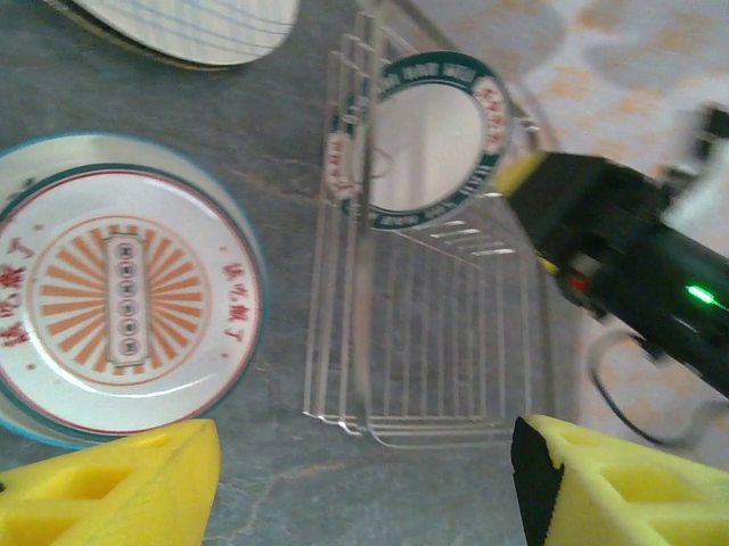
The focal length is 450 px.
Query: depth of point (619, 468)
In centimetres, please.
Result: 7.0 cm.
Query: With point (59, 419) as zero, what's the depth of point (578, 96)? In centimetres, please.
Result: 34.7 cm.
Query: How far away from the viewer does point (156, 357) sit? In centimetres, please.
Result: 30.1 cm.
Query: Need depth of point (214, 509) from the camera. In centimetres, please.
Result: 32.6 cm.
